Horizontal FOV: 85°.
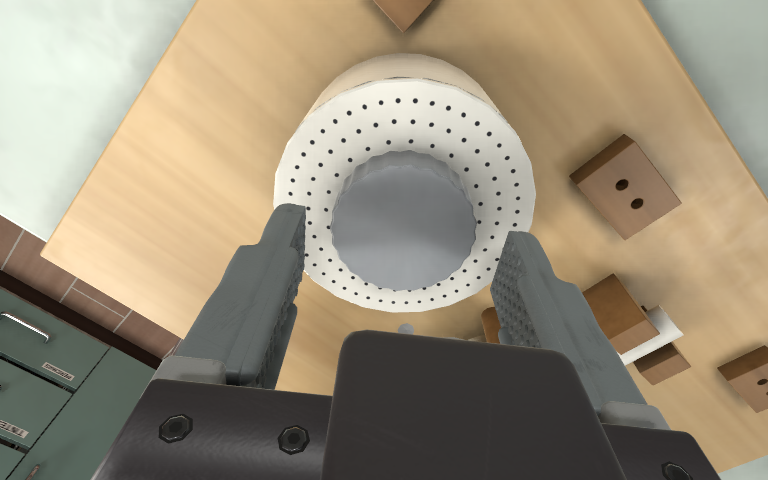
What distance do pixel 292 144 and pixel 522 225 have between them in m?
0.10

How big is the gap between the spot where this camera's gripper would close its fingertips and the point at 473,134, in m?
0.05

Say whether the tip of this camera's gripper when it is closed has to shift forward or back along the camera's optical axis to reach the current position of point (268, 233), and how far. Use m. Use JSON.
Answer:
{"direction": "back", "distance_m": 0.028}

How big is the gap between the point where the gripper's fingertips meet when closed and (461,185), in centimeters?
3.4

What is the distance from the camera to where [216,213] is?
0.850 feet

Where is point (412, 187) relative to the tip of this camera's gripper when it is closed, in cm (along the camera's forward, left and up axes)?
(0.1, -0.4, 2.3)

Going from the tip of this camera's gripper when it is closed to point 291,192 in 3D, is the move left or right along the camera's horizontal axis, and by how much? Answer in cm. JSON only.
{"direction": "left", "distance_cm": 4.7}

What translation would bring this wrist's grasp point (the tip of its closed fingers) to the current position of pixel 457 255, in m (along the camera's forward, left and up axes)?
(0.017, -0.024, -0.003)

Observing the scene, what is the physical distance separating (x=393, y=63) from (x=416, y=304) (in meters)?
0.11

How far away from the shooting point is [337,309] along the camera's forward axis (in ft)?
0.97

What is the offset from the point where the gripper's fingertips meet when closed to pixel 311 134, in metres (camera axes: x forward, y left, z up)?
(0.008, 0.036, 0.045)

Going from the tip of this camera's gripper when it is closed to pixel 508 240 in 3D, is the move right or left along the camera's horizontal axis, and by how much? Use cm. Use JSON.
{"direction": "right", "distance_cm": 3.8}

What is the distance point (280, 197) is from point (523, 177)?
0.337 ft

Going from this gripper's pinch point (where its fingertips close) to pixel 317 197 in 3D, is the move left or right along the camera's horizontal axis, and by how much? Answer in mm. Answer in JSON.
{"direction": "left", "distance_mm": 36}

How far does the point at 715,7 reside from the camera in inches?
8.20

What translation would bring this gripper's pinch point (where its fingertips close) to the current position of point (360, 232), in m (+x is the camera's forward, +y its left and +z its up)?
(0.012, 0.017, 0.007)

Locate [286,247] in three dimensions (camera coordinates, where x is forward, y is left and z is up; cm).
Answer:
(12.5, 2.9, -0.2)

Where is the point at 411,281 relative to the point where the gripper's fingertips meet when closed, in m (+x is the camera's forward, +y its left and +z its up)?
(0.025, -0.005, -0.014)

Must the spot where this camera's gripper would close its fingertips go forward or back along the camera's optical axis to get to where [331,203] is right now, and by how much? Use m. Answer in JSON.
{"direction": "forward", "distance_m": 0.024}

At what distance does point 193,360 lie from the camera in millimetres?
84
